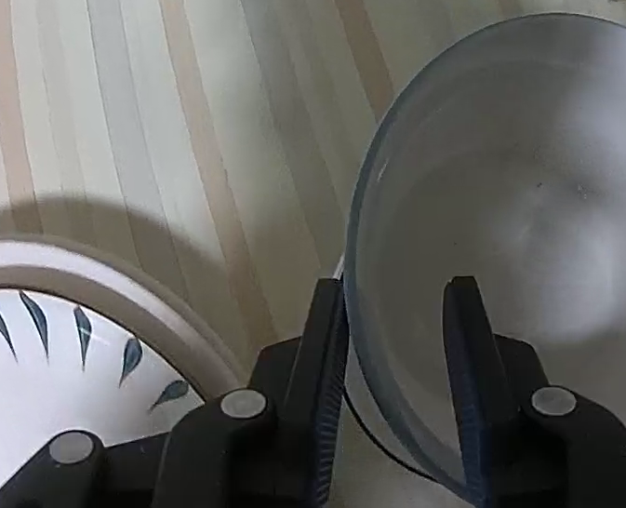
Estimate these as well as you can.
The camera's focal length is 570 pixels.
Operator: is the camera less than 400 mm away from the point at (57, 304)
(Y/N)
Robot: Y
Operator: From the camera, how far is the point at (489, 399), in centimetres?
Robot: around 7.9 cm
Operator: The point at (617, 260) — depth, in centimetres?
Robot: around 14.3 cm
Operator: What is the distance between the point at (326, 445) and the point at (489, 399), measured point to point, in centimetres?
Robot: around 2.5 cm
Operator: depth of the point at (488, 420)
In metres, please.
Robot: around 0.075 m
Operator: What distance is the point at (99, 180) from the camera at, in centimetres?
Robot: around 25.9 cm
